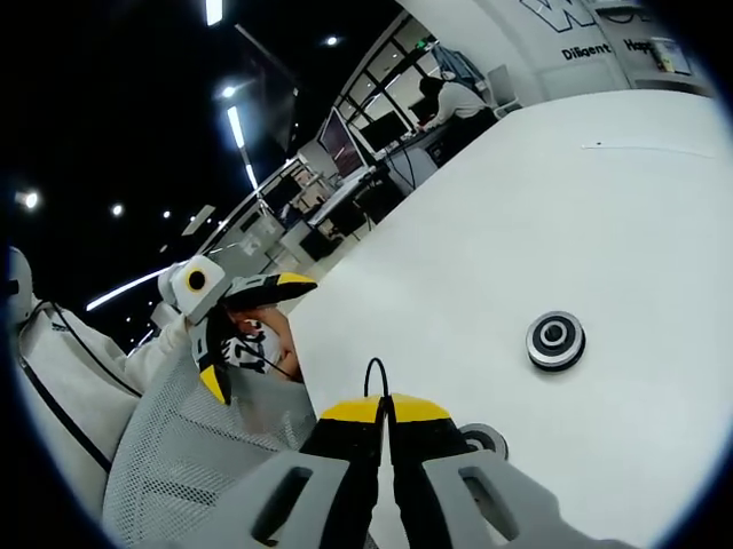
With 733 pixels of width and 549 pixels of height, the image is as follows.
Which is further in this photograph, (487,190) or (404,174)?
(404,174)

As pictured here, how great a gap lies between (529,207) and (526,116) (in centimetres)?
65.7

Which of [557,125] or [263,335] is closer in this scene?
[557,125]

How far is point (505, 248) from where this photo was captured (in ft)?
0.80

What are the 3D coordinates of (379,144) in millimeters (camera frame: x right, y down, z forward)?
(21, -1532, 2419)

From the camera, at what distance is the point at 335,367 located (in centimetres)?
28.8

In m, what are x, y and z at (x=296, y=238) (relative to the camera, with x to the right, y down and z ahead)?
(-1.330, -0.691, 3.749)

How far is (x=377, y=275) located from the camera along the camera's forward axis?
404mm

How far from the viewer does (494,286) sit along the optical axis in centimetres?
21.9

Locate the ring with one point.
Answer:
(376, 371)

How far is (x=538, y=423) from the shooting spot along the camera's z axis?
4.15 inches

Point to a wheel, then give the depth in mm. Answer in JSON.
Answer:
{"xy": [554, 339], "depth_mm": 121}

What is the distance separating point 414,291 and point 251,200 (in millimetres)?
5891

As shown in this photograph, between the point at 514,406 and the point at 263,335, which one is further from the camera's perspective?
the point at 263,335

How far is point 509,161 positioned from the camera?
1.320 ft

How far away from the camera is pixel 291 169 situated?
5118mm

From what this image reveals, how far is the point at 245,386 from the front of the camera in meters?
0.25

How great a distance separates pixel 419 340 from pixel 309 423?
6.78 inches

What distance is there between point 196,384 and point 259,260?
5.59 m
